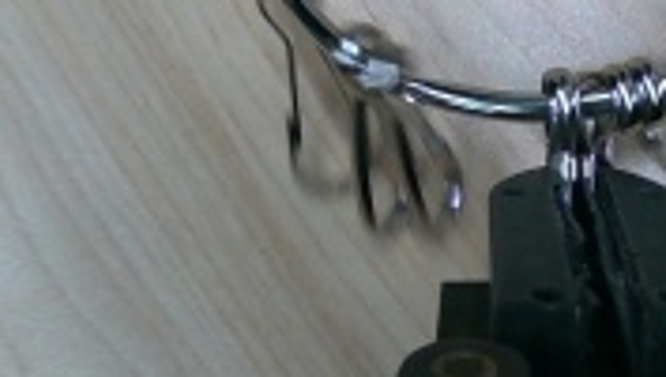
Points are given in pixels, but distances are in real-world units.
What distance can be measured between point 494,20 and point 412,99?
2.0 cm

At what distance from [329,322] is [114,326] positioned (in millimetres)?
36

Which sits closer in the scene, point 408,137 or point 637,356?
point 637,356

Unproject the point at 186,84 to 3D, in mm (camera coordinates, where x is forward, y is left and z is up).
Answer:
(145, 24, 17)

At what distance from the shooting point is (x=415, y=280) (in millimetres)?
140

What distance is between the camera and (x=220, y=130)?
0.475ft

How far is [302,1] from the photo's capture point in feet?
0.466

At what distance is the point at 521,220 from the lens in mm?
94

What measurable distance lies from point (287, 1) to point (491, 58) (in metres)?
0.036

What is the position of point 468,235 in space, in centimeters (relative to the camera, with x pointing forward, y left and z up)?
(13.9, -2.3, -0.8)

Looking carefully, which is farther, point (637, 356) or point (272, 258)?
point (272, 258)

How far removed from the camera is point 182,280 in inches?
5.76

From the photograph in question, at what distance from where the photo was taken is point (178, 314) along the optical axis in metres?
0.147

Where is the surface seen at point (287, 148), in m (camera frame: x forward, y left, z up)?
(0.143, 0.007, 0.007)

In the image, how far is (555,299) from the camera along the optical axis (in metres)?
0.080

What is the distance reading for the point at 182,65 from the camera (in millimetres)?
145

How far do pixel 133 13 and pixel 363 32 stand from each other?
39 mm

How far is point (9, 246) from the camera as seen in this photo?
0.494 feet

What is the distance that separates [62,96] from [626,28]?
0.316ft

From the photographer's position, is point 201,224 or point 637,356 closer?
point 637,356

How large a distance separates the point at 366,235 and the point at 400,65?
0.097 ft
